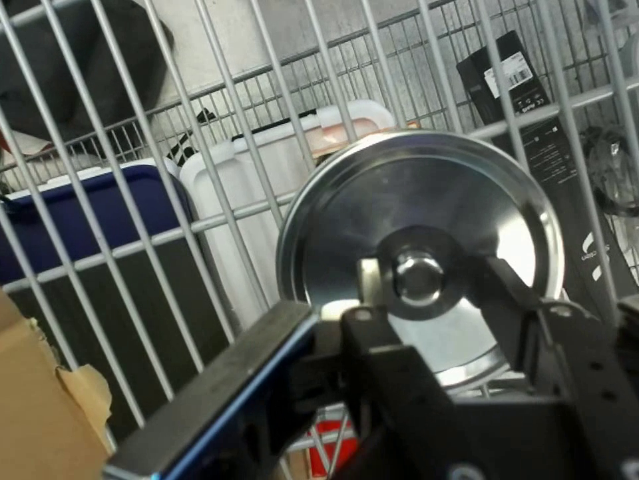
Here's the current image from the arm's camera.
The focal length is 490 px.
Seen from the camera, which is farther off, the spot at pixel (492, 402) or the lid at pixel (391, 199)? It would be the lid at pixel (391, 199).
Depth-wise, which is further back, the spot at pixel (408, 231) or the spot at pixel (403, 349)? The spot at pixel (408, 231), by depth.
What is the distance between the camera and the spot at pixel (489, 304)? The spot at pixel (489, 304) sits about 0.163m away.
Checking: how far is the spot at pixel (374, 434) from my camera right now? Somewhere near 0.087m.
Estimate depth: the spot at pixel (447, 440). Maybe 0.072m.
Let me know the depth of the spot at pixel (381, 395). Roughly 0.087m from the viewpoint.
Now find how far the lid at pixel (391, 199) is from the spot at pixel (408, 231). 0.014m
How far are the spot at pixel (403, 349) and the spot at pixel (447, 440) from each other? About 0.030m.
